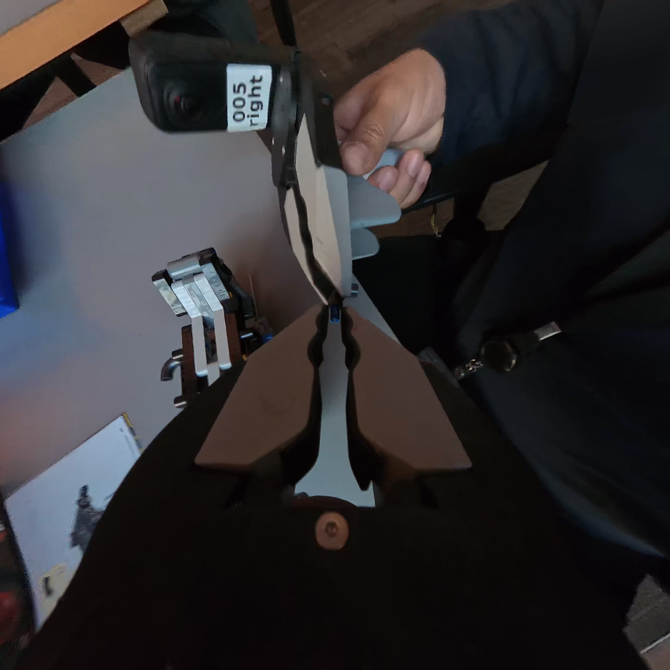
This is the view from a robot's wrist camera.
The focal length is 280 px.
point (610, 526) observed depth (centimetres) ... 19.5
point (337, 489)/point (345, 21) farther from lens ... point (345, 21)
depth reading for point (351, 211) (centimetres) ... 15.5
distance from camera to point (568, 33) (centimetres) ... 19.6
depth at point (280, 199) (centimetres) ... 21.9
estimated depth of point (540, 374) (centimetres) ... 20.0
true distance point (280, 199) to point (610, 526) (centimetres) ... 33.4
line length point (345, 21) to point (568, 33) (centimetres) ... 157.7
